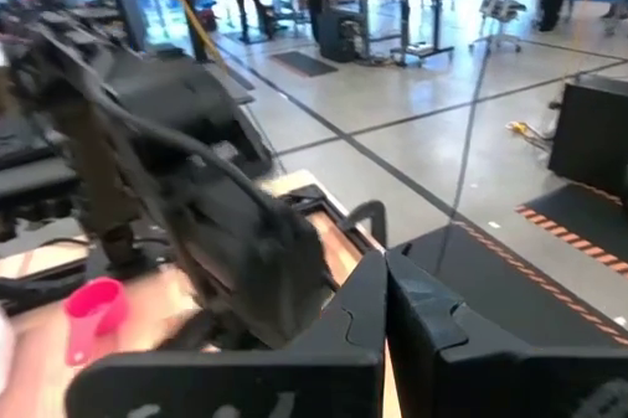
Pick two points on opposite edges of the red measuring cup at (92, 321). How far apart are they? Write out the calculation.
Real size: about 7.9 cm
Edges: (67, 298), (106, 334)
Size in pixels = sqrt((106 - 67)^2 + (334 - 298)^2) = 53 px
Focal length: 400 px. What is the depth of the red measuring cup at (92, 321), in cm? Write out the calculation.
Depth = focal length * real size / size in pixels = 400 * 7.9 / 53 = 59.6 cm
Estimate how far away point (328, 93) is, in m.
4.090
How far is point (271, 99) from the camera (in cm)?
409.0
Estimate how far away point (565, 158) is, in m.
2.366
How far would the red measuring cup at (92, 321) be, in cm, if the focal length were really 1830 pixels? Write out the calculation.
Depth = focal length * real size / size in pixels = 1830 * 7.9 / 53 = 272.8 cm
